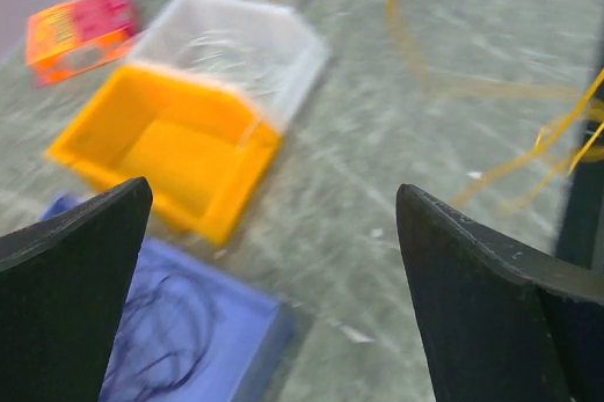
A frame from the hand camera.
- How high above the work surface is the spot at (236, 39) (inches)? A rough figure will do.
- 1 in
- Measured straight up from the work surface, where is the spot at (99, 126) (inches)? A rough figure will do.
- 2 in
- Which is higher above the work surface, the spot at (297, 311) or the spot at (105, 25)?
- the spot at (105, 25)
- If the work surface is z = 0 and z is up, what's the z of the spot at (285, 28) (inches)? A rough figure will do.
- 2 in
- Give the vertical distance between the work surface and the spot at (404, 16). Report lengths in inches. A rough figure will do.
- 0 in
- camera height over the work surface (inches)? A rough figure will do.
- 15 in
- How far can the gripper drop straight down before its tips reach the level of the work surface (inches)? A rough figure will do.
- 10 in
